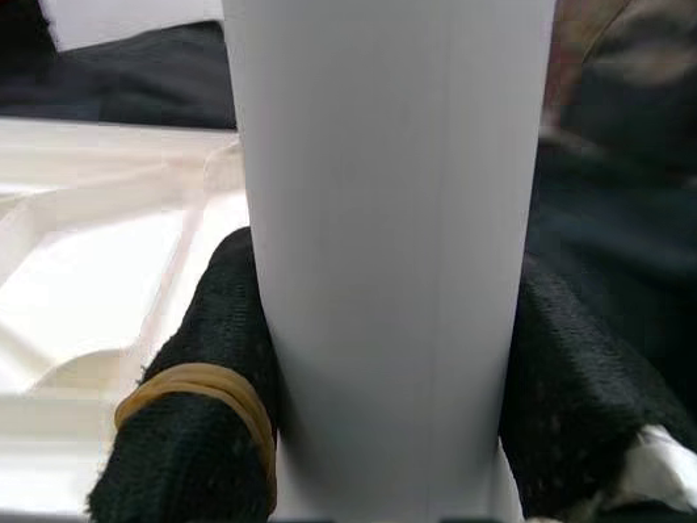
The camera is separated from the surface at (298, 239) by 6.0cm.
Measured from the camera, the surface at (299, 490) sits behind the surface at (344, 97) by 2.8cm.
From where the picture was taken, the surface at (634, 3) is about 51.8cm away.
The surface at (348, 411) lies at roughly 6.8cm from the camera.
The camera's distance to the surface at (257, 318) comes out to 6.8cm.
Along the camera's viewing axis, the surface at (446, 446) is 7.2cm out.
